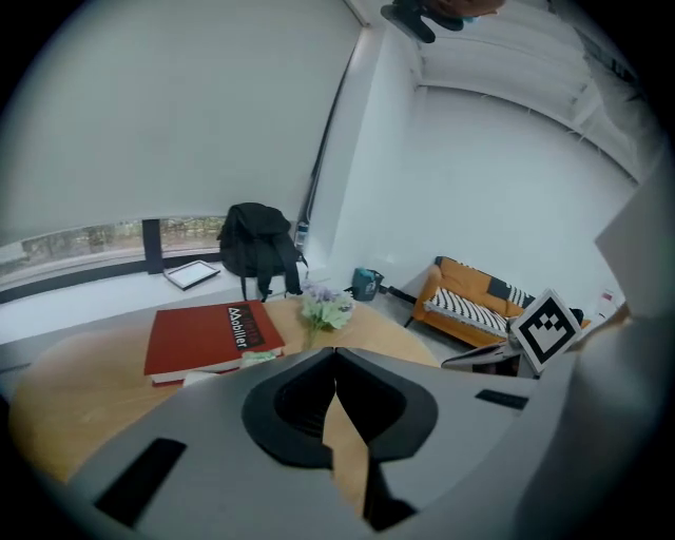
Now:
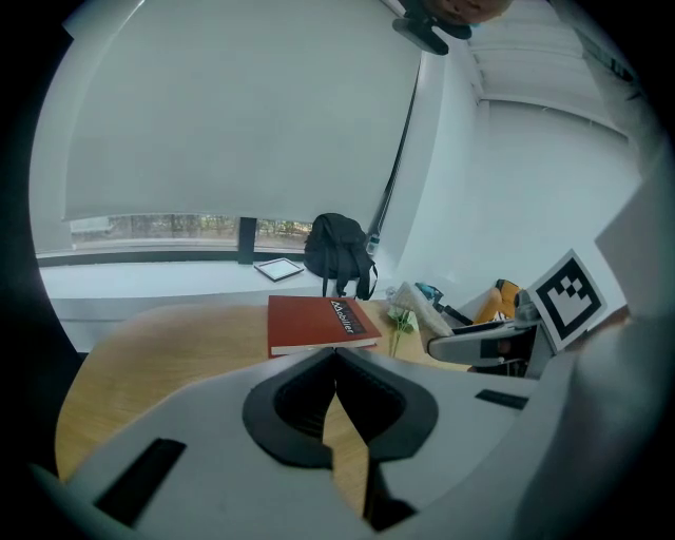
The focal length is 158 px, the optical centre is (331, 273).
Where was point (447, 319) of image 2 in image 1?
[392, 299]
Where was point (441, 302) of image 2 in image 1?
[383, 283]
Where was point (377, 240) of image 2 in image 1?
[305, 229]
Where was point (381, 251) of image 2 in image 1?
[312, 239]
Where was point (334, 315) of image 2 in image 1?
[228, 326]
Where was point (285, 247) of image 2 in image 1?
[201, 247]
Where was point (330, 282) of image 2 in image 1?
[250, 281]
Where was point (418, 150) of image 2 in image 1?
[346, 131]
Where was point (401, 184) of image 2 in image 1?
[328, 167]
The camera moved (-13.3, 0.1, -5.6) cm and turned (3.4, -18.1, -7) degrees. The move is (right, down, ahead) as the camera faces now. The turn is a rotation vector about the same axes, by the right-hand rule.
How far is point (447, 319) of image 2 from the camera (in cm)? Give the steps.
Same point in image 1: (392, 299)
Lens distortion: too large to triangulate
Estimated depth: about 149.6 cm
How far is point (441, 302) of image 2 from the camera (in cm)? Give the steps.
Same point in image 1: (383, 283)
Lens distortion: too large to triangulate
Estimated depth: about 167.5 cm
